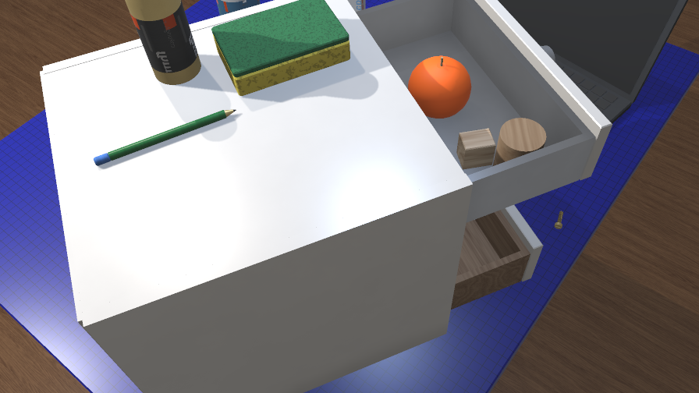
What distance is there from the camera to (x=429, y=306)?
2.114 feet

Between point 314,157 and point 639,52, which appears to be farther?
point 639,52

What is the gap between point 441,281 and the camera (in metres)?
0.612

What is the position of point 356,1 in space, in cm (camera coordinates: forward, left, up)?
(84.7, -1.0, 26.6)

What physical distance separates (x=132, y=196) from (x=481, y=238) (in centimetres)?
44.1

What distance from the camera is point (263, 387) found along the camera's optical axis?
0.636m

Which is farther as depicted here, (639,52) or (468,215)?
(639,52)

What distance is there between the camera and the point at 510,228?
2.352 ft

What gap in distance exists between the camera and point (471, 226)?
79.2cm

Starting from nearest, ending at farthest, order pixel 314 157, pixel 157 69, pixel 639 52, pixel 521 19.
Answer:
pixel 314 157 < pixel 157 69 < pixel 639 52 < pixel 521 19

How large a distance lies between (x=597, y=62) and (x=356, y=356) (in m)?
0.574

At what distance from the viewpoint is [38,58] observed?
2.233 meters

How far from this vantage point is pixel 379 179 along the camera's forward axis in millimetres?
504

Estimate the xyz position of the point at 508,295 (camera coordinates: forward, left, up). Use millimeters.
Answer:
(748, -190, -119)

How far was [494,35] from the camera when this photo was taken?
2.129ft

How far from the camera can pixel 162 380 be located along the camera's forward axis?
54.2 cm

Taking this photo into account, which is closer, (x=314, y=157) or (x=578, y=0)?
(x=314, y=157)

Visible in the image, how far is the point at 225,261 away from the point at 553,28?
70.3 cm

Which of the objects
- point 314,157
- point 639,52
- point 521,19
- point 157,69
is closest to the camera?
point 314,157

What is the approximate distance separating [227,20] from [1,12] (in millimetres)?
2216

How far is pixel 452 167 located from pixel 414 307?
0.186m

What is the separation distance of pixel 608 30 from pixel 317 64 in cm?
51.9

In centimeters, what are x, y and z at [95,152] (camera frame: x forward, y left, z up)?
(53.8, 21.9, 3.8)
